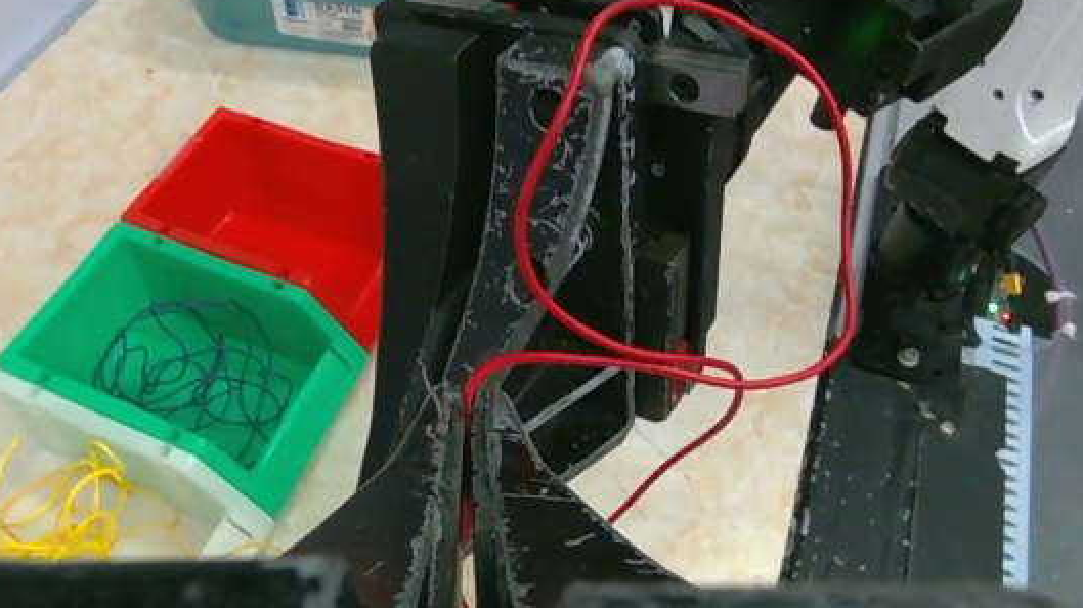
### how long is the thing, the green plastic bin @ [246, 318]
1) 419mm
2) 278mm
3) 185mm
3)

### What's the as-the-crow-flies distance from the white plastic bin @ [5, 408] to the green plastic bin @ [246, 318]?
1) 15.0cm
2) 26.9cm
1)

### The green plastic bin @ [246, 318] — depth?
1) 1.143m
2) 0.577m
2)

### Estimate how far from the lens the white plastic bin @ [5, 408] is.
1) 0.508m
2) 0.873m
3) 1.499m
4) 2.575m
1)

